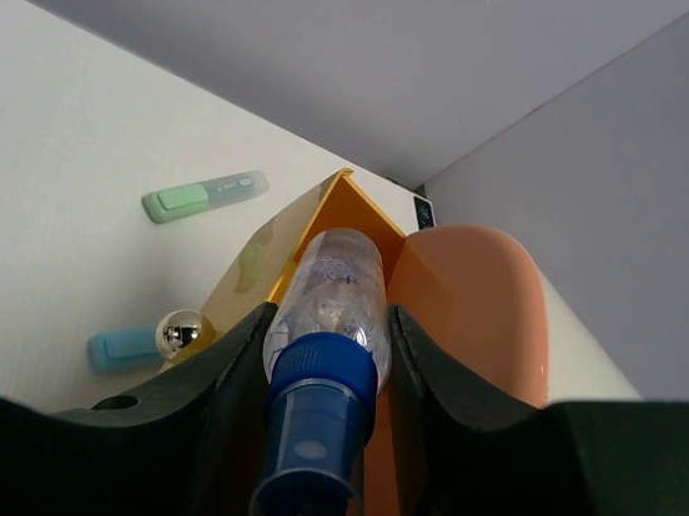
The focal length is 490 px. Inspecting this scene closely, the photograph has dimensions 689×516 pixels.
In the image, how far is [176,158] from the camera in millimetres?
402

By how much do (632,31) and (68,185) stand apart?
0.547 metres

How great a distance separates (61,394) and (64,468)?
0.915 ft

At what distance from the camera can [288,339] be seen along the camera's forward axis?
10.6 cm

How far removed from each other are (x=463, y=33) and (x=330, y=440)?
497 mm

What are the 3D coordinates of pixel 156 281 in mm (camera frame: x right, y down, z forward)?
(-133, 16, 346)

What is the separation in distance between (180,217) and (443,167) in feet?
1.337

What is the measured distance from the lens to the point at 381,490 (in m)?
0.145

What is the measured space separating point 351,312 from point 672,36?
55.2 centimetres

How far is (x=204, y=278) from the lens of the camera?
374 mm

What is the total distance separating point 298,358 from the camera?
3.80 inches

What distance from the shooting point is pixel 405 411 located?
0.310 feet

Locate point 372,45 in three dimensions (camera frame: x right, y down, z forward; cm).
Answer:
(2.8, -21.4, 49.2)

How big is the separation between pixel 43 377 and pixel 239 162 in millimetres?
243

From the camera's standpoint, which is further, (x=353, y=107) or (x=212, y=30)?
(x=353, y=107)

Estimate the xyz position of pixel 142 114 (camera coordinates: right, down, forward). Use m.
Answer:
(-0.164, -0.117, 0.399)

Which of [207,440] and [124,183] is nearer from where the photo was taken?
[207,440]

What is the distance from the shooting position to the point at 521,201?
0.570 metres

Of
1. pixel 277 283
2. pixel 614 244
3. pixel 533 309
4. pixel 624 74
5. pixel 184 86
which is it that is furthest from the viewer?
pixel 624 74

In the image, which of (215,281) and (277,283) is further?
(215,281)

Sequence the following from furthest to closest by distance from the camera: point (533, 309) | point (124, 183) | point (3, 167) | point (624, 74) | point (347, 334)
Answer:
point (624, 74) > point (124, 183) > point (3, 167) > point (533, 309) > point (347, 334)

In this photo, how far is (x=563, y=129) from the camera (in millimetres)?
552

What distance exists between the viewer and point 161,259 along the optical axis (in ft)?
1.169
